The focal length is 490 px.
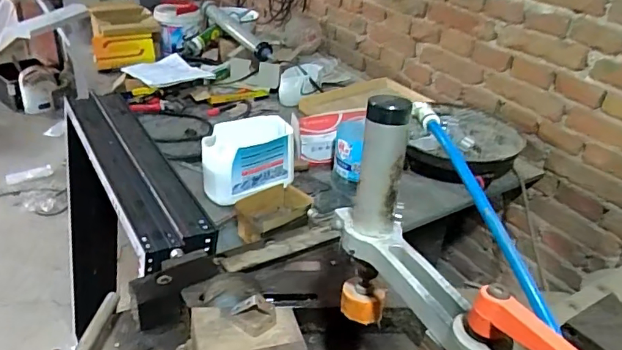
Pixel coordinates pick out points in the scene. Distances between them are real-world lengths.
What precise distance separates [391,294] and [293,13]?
1933 mm

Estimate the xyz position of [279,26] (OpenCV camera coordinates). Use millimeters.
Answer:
(-158, -737, 2420)

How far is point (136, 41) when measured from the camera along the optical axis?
5.987ft

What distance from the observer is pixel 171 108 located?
1.56m

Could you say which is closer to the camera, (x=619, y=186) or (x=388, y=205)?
(x=388, y=205)

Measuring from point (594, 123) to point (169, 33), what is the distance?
150.9cm

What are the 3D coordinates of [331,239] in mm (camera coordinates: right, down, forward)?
(31, 95, 715)

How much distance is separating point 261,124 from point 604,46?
0.83 metres

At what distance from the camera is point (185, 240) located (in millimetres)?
851

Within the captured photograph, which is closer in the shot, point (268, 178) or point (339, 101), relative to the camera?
point (268, 178)

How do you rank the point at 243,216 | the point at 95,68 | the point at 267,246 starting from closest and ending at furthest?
the point at 267,246 < the point at 243,216 < the point at 95,68

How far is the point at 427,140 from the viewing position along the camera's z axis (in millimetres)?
1255

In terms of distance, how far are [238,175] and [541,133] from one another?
32.91 inches

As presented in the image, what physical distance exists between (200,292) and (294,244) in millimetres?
148

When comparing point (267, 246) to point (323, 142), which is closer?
point (267, 246)

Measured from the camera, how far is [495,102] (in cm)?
142.6

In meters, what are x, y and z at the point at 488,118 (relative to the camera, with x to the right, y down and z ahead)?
(0.506, -0.161, 1.383)

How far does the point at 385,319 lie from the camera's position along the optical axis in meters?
0.63

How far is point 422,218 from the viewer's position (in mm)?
1121

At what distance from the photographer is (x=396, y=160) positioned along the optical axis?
1.324 ft

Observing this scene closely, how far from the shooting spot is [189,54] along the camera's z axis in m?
1.89

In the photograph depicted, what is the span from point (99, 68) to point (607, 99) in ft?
5.47

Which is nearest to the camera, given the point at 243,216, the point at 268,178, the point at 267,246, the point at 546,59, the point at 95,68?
the point at 267,246
